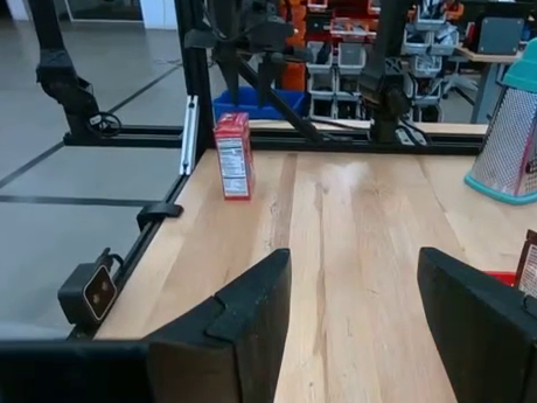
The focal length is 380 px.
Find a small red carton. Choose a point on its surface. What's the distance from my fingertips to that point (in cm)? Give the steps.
Where the fingertips would meet: pixel (352, 262), depth ≈ 10.9 cm
Small red carton: pixel (234, 130), depth ≈ 53.9 cm
Ahead = object depth - fingertip depth = 53.9 - 10.9 = 43.0 cm
Right of the fingertips ≈ -12.8 cm
Down from the fingertips ≈ -11.6 cm
Distance = √(ahead² + right² + down²) = √(43.0² + (-12.8)² + (-11.6)²) = 46.3 cm
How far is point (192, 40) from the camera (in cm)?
49.5
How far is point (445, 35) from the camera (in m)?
2.16
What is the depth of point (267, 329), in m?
0.08
